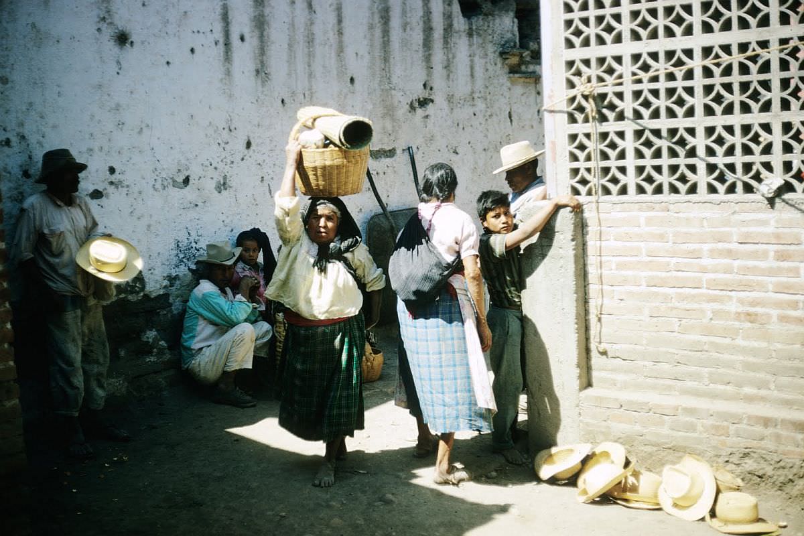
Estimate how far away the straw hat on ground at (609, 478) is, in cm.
428.5
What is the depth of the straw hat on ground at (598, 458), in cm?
447.7
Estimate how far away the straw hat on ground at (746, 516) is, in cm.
399.4
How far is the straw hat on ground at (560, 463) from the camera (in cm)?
458.6
